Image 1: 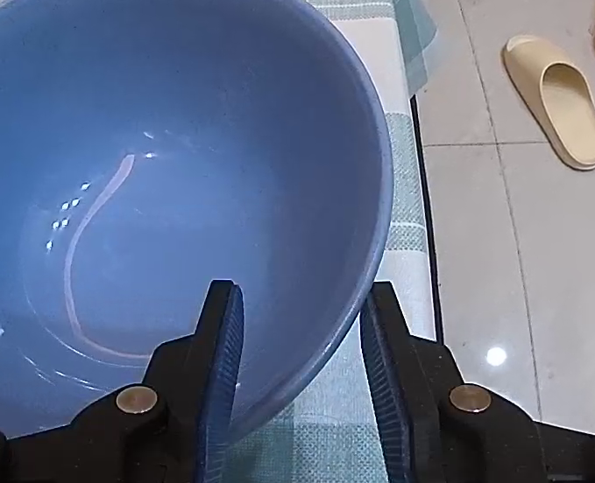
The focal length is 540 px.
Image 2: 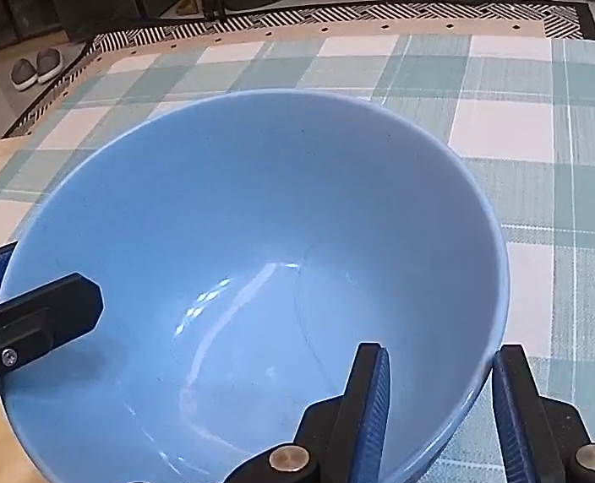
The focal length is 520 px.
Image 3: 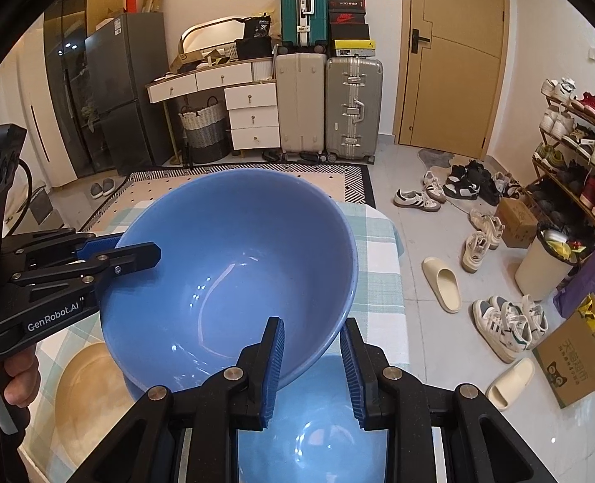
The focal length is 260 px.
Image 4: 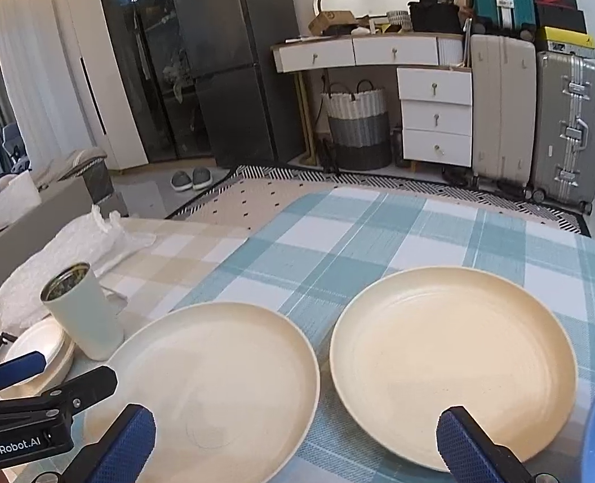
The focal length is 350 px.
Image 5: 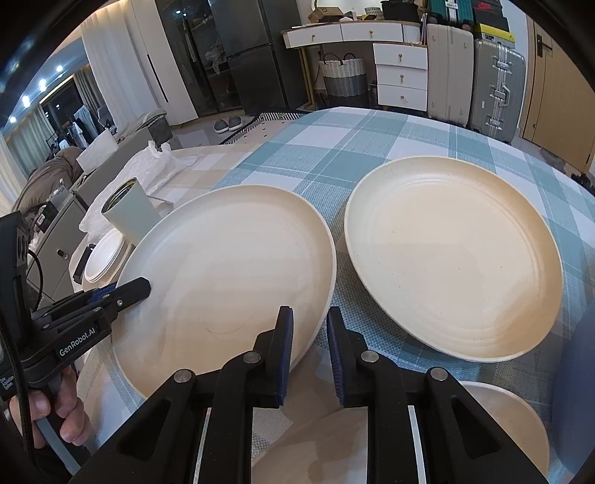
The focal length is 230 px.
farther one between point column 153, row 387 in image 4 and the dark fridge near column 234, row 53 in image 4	the dark fridge near column 234, row 53 in image 4
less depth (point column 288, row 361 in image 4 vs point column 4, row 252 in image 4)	point column 288, row 361 in image 4
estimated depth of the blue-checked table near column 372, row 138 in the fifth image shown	32 cm
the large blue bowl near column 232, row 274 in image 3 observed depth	22 cm
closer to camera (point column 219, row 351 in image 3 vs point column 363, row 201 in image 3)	point column 219, row 351 in image 3
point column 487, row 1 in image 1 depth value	100 cm
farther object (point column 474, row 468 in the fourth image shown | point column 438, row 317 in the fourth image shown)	point column 438, row 317 in the fourth image shown
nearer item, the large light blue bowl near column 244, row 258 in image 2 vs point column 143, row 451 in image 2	point column 143, row 451 in image 2
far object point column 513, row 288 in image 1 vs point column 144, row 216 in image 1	point column 513, row 288 in image 1
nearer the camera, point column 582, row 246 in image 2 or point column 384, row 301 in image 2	point column 384, row 301 in image 2
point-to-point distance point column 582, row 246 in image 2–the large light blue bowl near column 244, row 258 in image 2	21 cm
